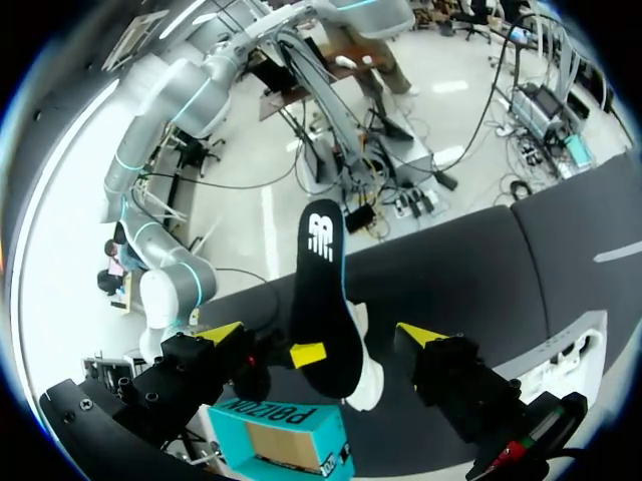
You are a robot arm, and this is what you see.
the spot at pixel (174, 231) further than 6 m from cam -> no
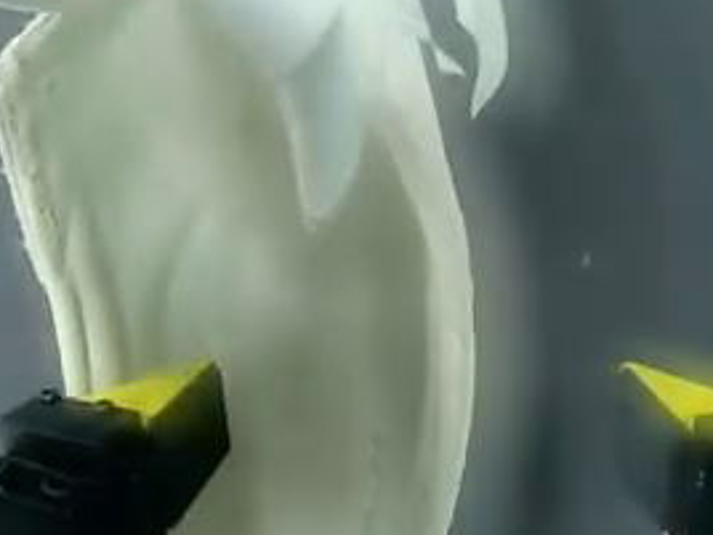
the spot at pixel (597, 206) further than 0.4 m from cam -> no
